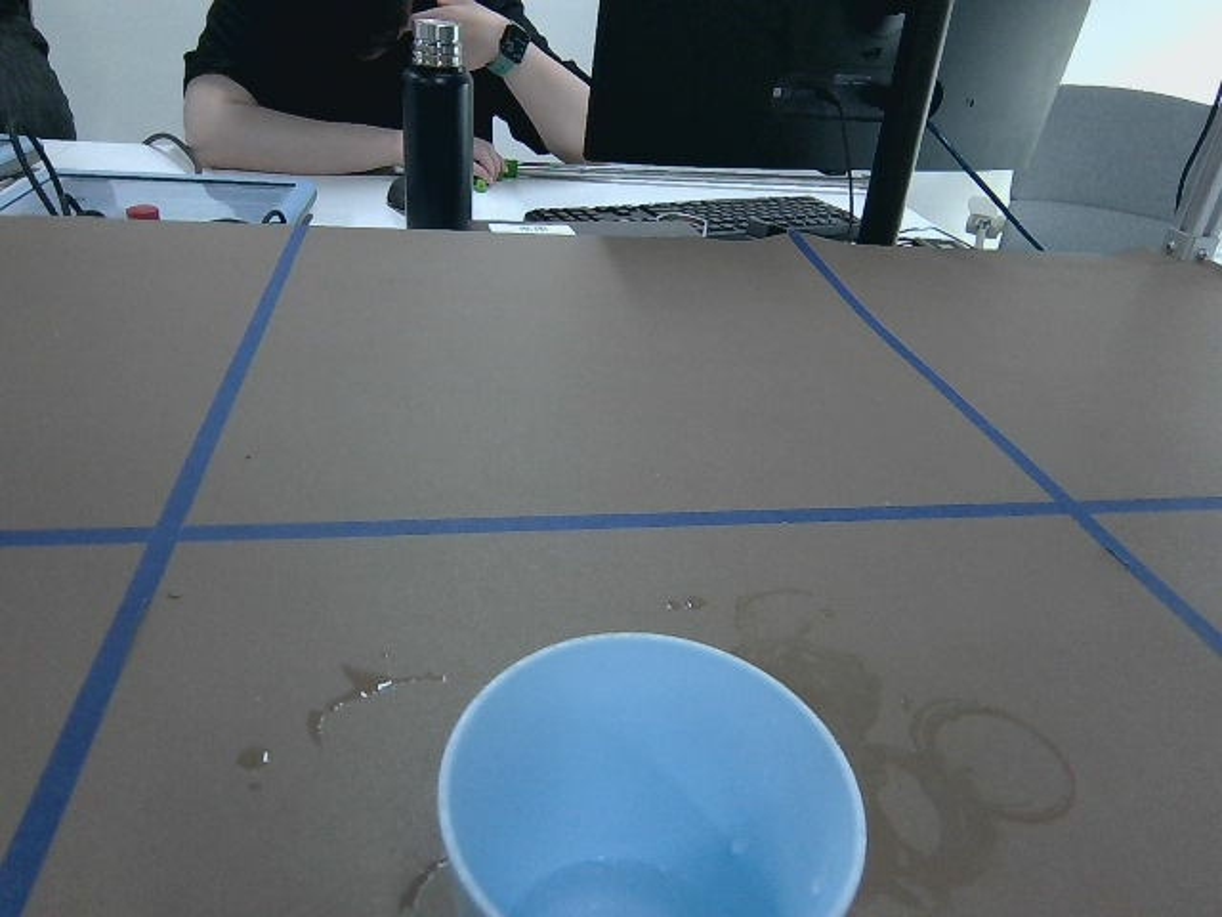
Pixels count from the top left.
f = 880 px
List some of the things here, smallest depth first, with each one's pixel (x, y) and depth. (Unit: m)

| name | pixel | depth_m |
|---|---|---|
| light blue cup | [600, 774] | 0.204 |
| black computer monitor | [804, 85] | 0.824 |
| black metal bottle | [438, 109] | 0.870 |
| black computer mouse | [396, 197] | 1.071 |
| black keyboard | [720, 218] | 1.098 |
| black wristwatch | [514, 42] | 1.237 |

